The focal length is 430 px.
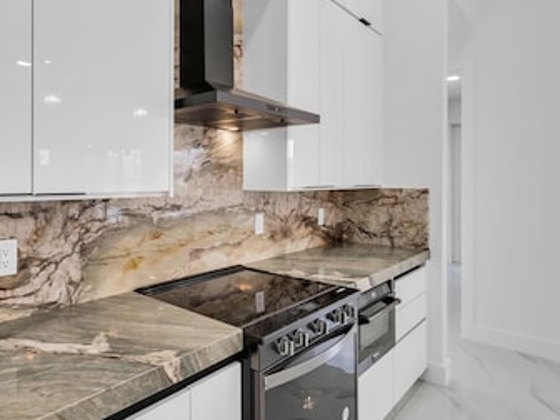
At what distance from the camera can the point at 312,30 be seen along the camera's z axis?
2205 millimetres

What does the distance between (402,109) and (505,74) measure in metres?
1.17

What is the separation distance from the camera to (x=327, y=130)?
2.41m

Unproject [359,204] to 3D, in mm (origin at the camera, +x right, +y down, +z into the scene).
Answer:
(519, -56, 3285)

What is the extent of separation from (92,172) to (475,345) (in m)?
3.55

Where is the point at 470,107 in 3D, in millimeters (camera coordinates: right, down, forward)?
(1461, -844, 3826)

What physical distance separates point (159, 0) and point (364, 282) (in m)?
1.48

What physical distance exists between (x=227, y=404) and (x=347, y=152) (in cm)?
171

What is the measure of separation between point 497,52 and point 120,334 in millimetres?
3609

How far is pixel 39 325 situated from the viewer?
125 centimetres

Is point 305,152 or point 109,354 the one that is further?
point 305,152

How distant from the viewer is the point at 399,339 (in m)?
2.56

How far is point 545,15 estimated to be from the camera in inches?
139

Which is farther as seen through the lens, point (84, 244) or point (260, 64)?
point (260, 64)

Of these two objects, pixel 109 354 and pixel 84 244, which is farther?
pixel 84 244

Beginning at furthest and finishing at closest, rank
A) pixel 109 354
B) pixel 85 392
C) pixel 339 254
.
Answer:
pixel 339 254 > pixel 109 354 > pixel 85 392

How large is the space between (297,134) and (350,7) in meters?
0.97

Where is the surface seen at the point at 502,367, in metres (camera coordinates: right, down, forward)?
(1.46, 1.07, 3.49)

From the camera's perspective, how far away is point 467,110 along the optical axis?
3.85 meters

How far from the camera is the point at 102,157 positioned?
3.89ft

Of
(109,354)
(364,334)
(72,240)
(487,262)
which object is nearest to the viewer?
(109,354)

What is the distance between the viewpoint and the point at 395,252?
294cm

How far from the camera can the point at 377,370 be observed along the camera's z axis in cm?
227
